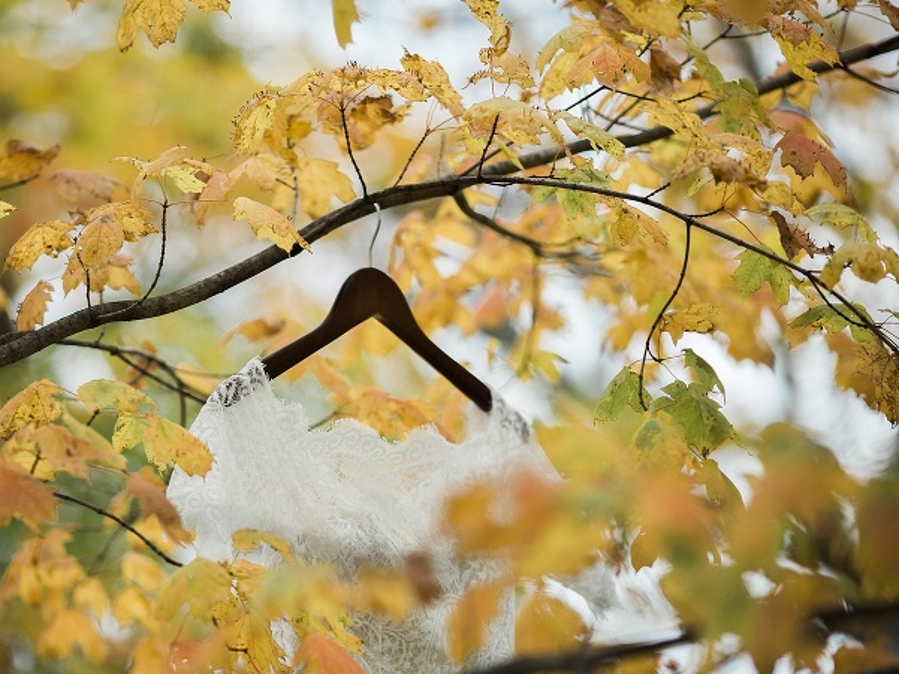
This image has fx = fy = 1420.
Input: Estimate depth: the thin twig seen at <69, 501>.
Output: The camera is 179.0cm from the thin twig seen at <69, 501>.
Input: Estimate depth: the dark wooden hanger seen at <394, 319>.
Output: The camera is 194.2cm from the dark wooden hanger seen at <394, 319>.
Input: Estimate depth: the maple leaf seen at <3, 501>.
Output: The camera is 164.0cm from the maple leaf seen at <3, 501>.
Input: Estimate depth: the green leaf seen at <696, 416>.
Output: The camera is 174.9cm from the green leaf seen at <696, 416>.
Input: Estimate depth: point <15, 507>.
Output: The camera is 163.9cm from point <15, 507>.
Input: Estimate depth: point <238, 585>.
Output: The camera is 171.7cm from point <238, 585>.
